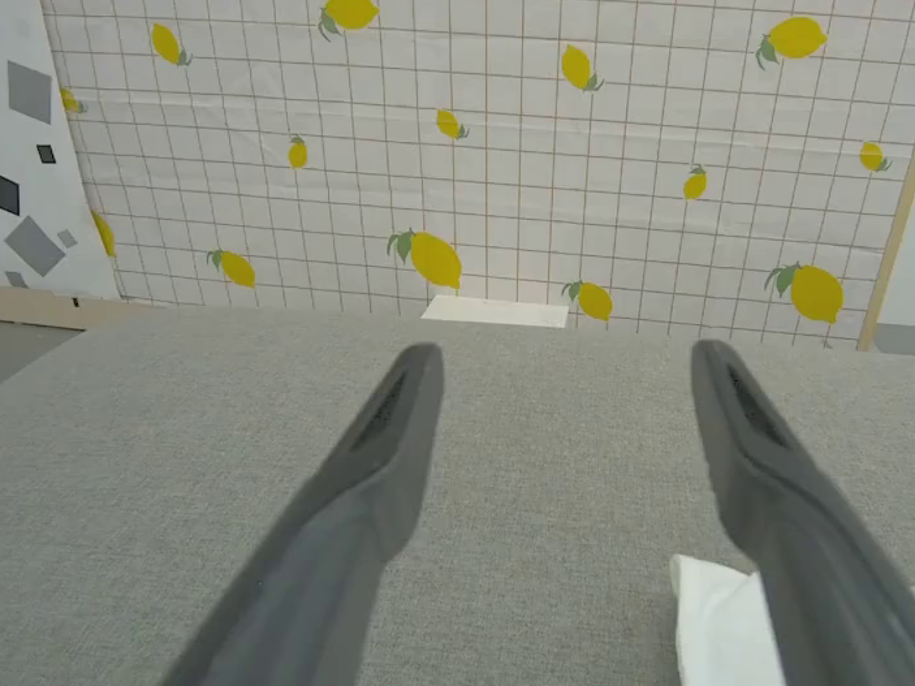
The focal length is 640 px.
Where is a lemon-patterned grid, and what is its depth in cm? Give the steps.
Location: (271, 150)
Edges: (74, 121), (904, 173)
Size in pixels = sqrt((904 - 74)^2 + (173 - 121)^2) = 832 px
Real size: about 124.6 cm
Distance = focal length * real size / size in pixels = 640 * 124.6 / 832 = 95.8 cm
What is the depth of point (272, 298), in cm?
109.6
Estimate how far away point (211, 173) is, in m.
1.006
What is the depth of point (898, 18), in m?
0.803
